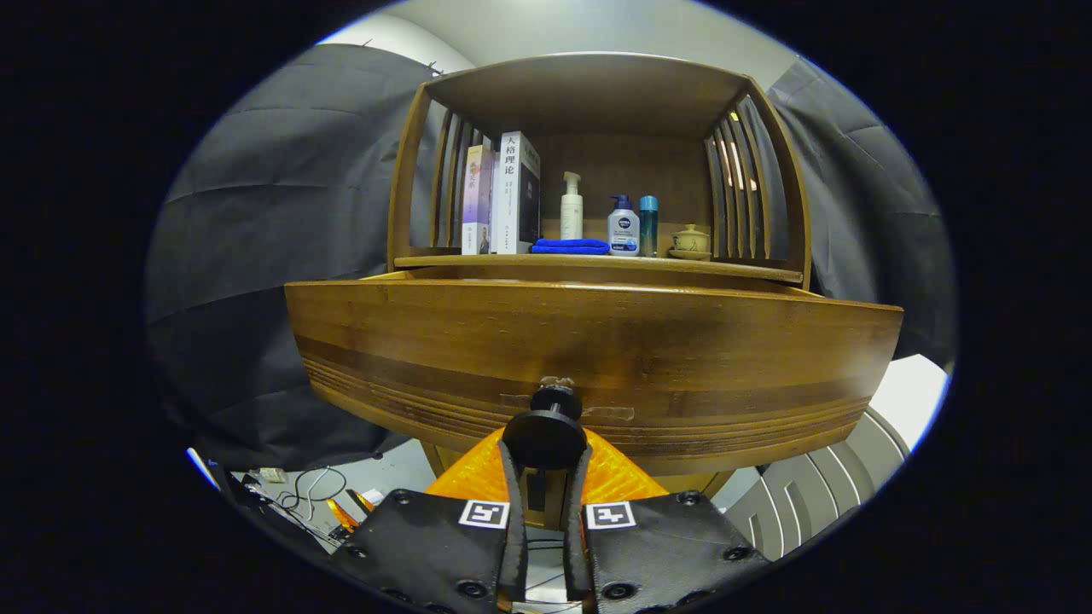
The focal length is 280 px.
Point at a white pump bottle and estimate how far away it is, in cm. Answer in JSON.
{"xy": [570, 201], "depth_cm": 49.8}
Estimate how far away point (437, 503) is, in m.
0.06
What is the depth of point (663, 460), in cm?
16.3
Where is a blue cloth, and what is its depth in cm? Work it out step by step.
Position in the image: (577, 246)
Endpoints: (531, 246), (608, 246)
Span in pixels = 608 − 531 = 77 px
Real span ≈ 13.3 cm
Distance from the camera = focal length × real span ÷ span in pixels = 280 × 13.3 ÷ 77 = 48.4 cm
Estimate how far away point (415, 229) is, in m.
0.84
